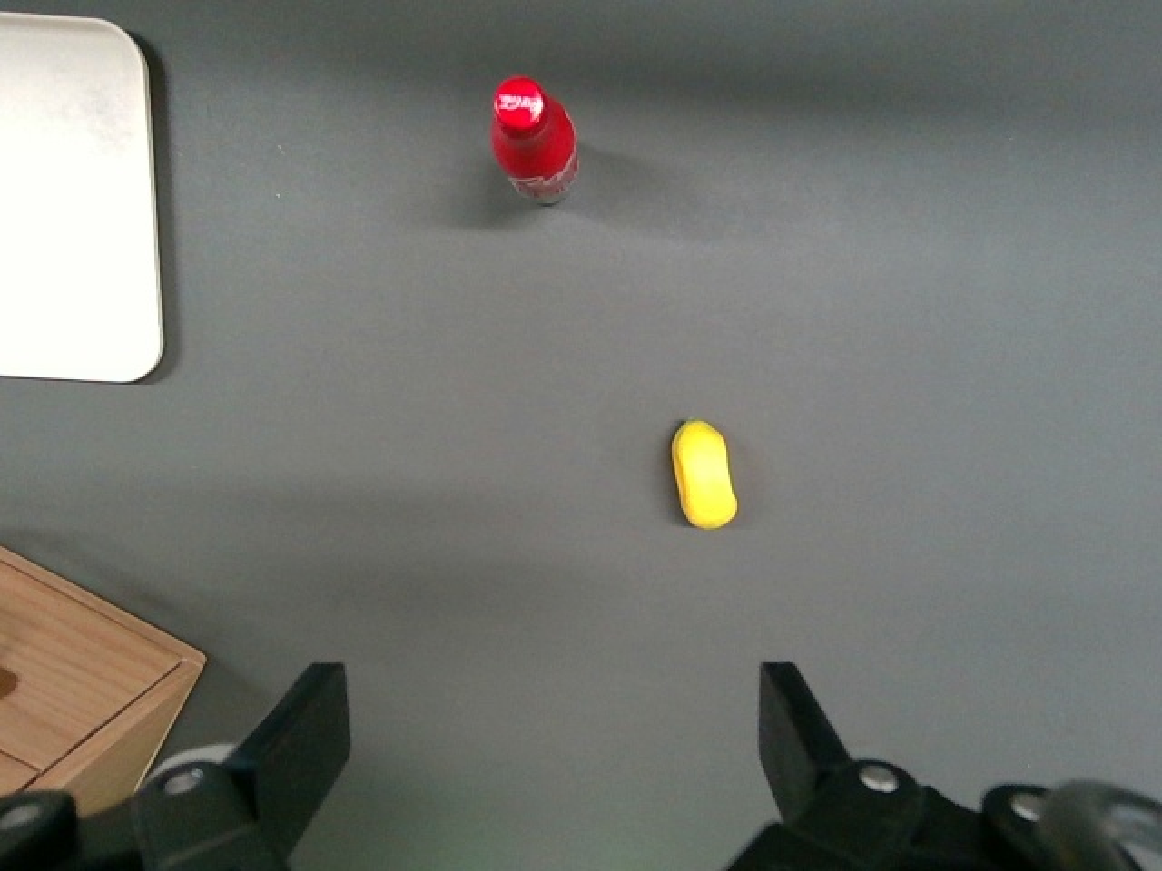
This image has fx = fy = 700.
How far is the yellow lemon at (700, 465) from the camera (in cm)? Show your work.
Real size ≈ 8.6 cm
Endpoints: (692, 420), (713, 529)
Apparent size = √((713 - 692)² + (529 - 420)²) = 111 px
Depth = focal length · real size / apparent size = 700 · 8.6 / 111 = 54.2 cm
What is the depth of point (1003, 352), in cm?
56.2
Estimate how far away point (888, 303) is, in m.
0.554
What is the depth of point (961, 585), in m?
0.597
